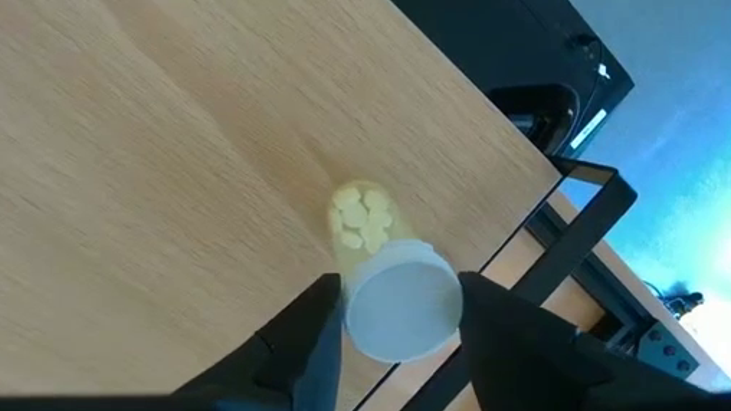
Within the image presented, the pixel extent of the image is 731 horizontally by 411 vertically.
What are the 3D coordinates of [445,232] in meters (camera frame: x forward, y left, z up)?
(0.160, -0.027, -0.009)

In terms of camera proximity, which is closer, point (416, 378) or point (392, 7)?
point (392, 7)

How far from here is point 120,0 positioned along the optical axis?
12.8 centimetres

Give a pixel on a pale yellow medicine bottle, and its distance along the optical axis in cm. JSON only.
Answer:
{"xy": [363, 224], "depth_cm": 14.3}

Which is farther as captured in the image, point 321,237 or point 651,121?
point 651,121

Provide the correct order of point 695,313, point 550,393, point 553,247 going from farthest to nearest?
point 695,313, point 553,247, point 550,393

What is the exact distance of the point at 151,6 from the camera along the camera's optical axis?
13.0cm

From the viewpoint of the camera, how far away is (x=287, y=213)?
0.150 m

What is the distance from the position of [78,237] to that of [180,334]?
4.4cm

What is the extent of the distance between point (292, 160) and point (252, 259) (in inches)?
1.38

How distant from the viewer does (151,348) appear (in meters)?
0.152

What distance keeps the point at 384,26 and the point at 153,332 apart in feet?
0.402

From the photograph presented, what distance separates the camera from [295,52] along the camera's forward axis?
0.456ft

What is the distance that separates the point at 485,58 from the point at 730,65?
39.10 inches

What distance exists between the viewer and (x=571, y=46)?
2.141 ft

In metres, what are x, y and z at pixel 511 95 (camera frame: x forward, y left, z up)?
(0.334, -0.102, 0.077)

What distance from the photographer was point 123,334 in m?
0.149

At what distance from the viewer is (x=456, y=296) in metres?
0.098
